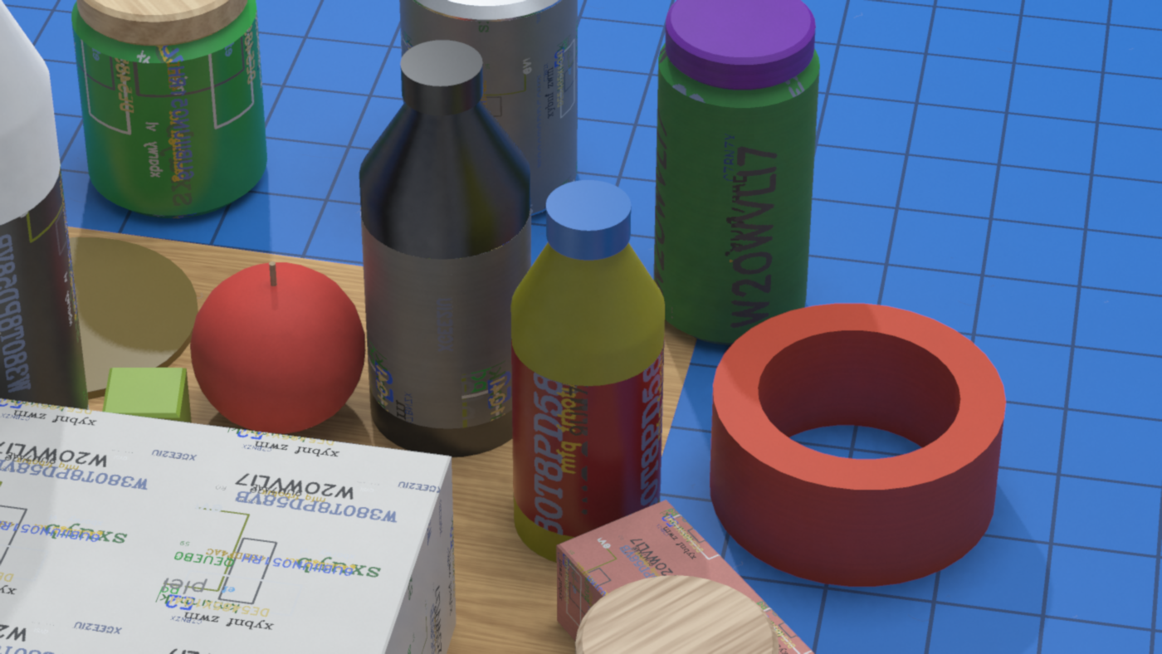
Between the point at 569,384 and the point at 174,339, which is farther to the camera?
the point at 174,339

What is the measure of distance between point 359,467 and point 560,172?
0.280 metres

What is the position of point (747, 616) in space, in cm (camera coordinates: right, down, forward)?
(5.2, 9.0, 101.3)

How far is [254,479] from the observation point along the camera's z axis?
1.135 m

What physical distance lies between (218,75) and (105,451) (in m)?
0.251

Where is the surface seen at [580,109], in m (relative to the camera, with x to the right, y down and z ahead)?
(0.000, -0.097, 1.456)

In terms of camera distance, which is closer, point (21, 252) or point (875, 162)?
point (21, 252)

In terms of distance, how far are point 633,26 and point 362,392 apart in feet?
0.943

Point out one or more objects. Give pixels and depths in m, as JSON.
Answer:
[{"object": "bottle", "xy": [443, 259], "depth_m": 1.209}]

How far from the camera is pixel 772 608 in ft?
3.951

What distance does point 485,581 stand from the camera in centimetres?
121.5

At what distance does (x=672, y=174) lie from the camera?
128.0 cm

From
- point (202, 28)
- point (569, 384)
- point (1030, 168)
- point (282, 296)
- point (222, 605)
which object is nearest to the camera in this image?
point (222, 605)

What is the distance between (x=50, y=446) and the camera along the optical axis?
1.148 meters

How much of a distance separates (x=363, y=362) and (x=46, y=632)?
0.233 m

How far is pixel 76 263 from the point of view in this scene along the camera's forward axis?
135.9 centimetres

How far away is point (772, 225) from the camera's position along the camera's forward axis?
128.3 cm

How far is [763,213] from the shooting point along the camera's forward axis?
1.278m
